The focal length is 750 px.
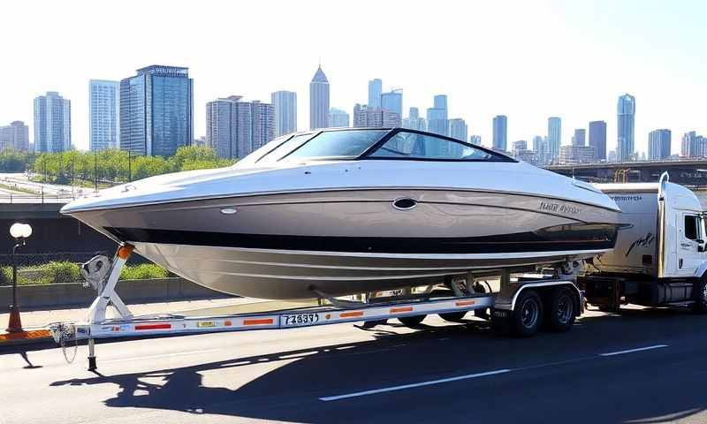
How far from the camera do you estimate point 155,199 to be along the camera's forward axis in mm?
8867

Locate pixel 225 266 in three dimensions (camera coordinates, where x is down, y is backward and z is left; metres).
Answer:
(0.70, -9.77, 1.65)

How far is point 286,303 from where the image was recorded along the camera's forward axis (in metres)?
13.4

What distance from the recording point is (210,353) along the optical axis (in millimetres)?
11180

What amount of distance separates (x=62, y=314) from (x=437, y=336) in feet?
26.4

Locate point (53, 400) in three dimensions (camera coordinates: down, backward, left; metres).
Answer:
(2.04, -8.16, 3.24)

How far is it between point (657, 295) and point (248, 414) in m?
10.3

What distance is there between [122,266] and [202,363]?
187cm

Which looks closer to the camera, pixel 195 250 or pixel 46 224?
pixel 195 250

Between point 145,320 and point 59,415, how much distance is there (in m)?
1.86

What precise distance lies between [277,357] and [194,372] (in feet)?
4.75

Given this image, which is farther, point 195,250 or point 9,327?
point 9,327

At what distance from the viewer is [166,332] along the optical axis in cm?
916

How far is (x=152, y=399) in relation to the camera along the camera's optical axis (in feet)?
27.1

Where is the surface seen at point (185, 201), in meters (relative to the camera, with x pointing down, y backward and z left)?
(-0.12, -8.99, 2.01)

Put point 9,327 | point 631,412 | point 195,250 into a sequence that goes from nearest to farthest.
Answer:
point 631,412 < point 195,250 < point 9,327

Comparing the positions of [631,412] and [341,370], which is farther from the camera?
[341,370]

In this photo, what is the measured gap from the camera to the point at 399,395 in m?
8.44

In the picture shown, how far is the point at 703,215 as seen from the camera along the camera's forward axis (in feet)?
52.7

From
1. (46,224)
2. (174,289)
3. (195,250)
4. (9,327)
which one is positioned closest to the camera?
(195,250)

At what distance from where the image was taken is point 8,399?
8.27 m

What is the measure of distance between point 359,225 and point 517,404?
3.28m

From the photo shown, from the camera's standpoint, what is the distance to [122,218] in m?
9.05
